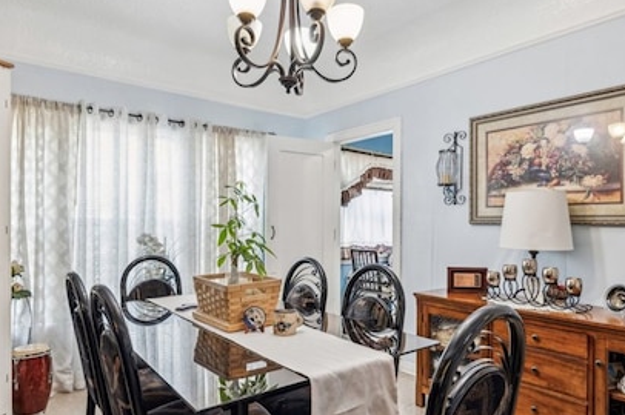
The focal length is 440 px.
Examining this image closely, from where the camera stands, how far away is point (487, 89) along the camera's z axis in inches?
124

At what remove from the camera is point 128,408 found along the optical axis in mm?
1271

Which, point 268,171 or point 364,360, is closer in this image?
point 364,360

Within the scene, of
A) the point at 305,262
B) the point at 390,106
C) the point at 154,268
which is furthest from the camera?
the point at 390,106

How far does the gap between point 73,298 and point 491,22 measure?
3.01m

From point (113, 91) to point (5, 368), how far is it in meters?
2.12

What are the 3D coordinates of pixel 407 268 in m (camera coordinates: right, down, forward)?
(0.76, 0.50, 3.61)

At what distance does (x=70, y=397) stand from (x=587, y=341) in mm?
3206

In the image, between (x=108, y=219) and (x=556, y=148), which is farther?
(x=108, y=219)

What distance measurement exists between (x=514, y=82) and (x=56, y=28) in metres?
3.20

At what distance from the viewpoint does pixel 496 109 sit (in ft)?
10.2

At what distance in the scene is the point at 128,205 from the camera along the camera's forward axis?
11.3 ft

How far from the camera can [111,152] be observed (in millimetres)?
3377

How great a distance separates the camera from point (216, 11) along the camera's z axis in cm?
319

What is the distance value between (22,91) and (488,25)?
3.23m

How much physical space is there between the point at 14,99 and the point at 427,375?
3301mm

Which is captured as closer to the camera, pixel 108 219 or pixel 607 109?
pixel 607 109

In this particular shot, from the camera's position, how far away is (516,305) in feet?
8.16

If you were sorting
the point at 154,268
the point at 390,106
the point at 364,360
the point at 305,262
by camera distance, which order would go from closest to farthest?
the point at 364,360 < the point at 305,262 < the point at 154,268 < the point at 390,106

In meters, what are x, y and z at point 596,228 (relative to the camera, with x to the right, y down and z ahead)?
(1.61, 0.13, 2.60)

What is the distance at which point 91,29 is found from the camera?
3.32m

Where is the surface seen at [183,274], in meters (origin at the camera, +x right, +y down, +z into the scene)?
(-1.10, 0.58, 3.69)

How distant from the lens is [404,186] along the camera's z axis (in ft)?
12.0
